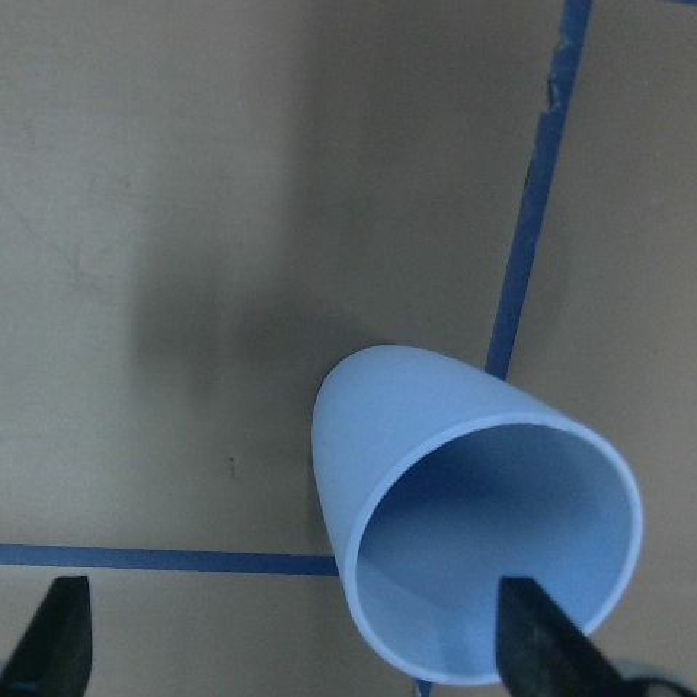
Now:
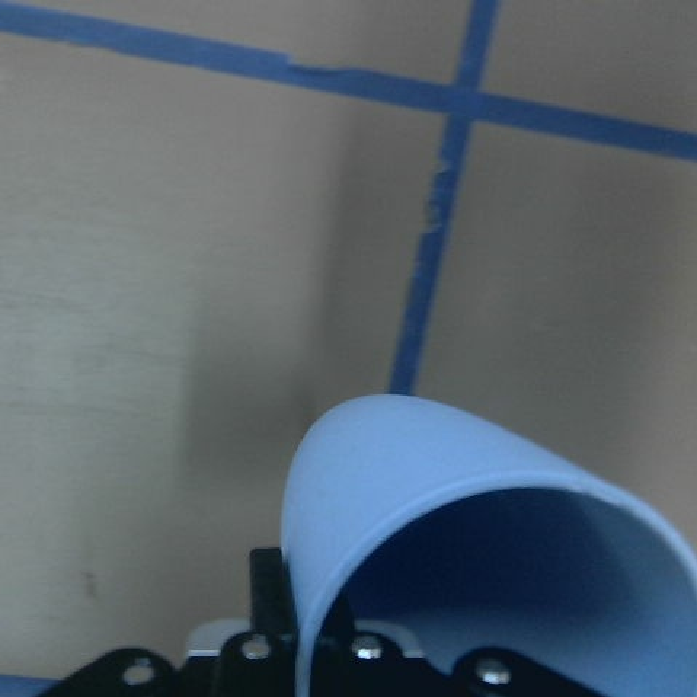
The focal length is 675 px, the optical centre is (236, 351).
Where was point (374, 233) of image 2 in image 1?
[496, 117]
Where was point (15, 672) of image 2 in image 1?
[168, 548]
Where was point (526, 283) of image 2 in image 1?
[641, 158]
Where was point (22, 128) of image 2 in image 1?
[148, 30]
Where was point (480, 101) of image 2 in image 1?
out of view
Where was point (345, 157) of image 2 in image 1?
[469, 39]
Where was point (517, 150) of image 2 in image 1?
[639, 21]
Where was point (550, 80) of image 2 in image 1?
out of view
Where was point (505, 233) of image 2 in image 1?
[623, 108]
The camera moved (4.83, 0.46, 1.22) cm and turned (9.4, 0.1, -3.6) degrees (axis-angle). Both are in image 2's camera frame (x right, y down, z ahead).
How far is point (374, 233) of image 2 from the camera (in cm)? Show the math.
In image 1: (496, 117)
Lens distortion: small
Without the rotation = (496, 117) rotated by (-9.4, -0.1, 3.6) degrees = (495, 251)
Shift in x = 495 - 374 = 121 px
Pixels from centre = 495 - 236 = 259 px
Depth = (focal length × move right - pixels from centre × move ahead) / shift = (675 × 4.83 - 259 × 1.22) / 121 = (3260.25 - 315.98) / 121 = 2944.27 / 121 = 24.3 cm
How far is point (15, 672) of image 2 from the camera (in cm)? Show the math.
In image 1: (168, 548)
Lens distortion: small
Without the rotation = (168, 548) rotated by (-9.4, -0.1, 3.6) degrees = (146, 670)
Shift in x = 146 - 15 = 131 px
Pixels from centre = 146 - 236 = -90 px
Depth = (focal length × move right - pixels from centre × move ahead) / shift = (675 × 4.83 - (-90) × 1.22) / 131 = (3260.25 - (-109.8)) / 131 = 3370.05 / 131 = 25.7 cm
